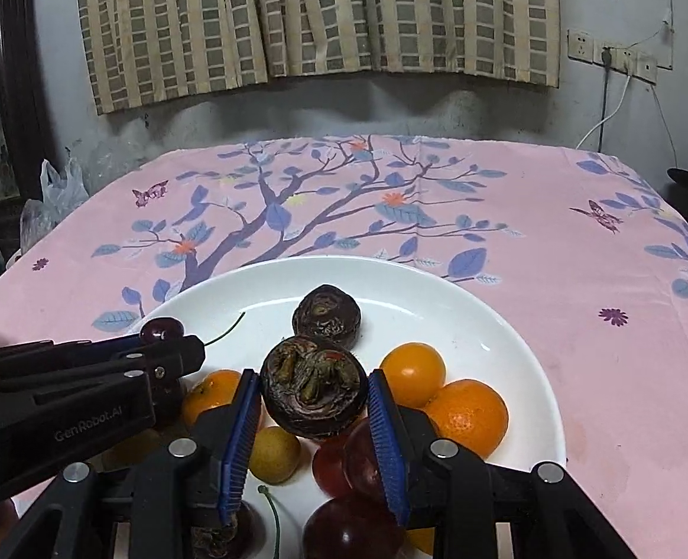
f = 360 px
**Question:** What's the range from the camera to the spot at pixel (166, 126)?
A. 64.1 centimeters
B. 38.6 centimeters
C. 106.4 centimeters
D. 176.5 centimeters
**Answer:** C

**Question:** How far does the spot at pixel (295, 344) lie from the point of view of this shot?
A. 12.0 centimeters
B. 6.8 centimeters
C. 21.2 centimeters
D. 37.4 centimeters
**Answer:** A

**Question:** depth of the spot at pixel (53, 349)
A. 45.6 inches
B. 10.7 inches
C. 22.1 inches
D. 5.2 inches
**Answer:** D

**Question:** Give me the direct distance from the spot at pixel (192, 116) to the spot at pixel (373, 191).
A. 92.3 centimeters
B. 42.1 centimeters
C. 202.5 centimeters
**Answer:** A

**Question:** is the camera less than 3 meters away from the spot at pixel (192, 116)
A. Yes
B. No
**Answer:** A

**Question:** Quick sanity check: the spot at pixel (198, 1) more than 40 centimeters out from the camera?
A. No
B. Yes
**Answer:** B

